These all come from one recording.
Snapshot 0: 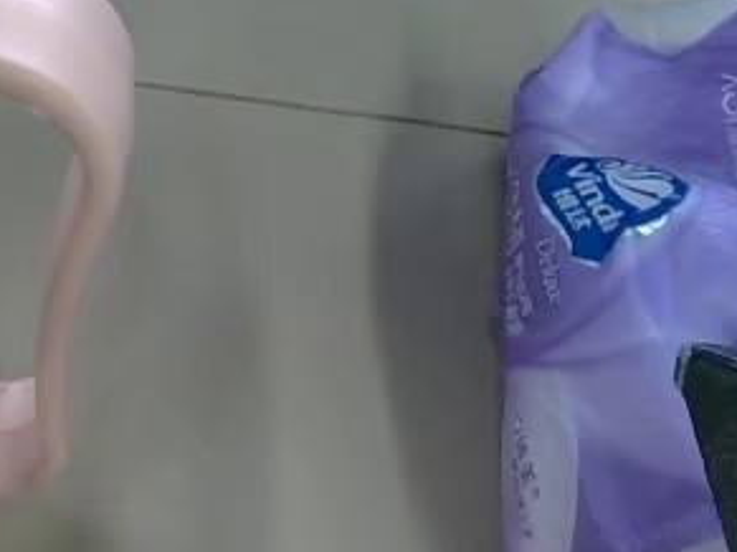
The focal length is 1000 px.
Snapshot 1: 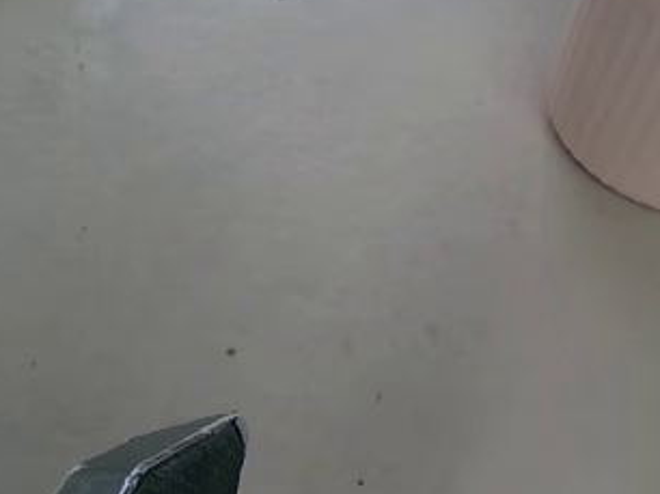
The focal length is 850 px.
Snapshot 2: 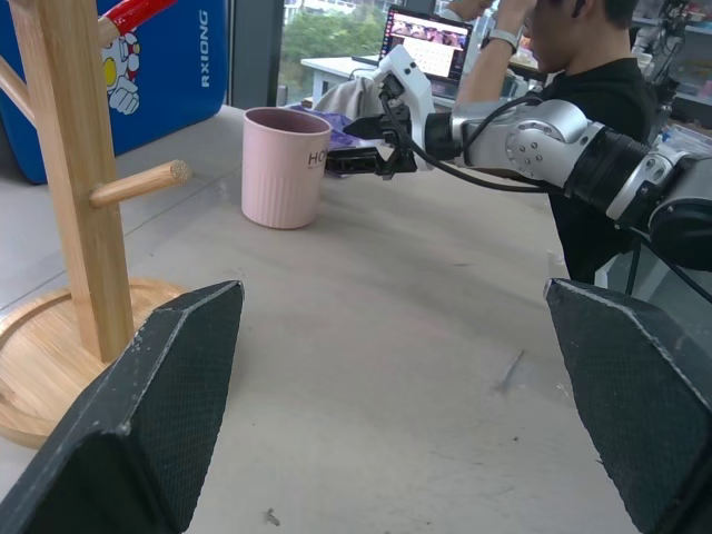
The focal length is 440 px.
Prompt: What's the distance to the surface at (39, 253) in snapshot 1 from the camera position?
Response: 19.9 centimeters

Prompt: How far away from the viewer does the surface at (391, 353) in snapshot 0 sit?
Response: 18.7 centimeters

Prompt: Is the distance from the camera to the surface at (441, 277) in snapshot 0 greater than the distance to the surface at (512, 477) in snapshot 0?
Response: Yes

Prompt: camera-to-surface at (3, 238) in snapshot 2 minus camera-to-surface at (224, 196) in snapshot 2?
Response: -12.3 centimeters

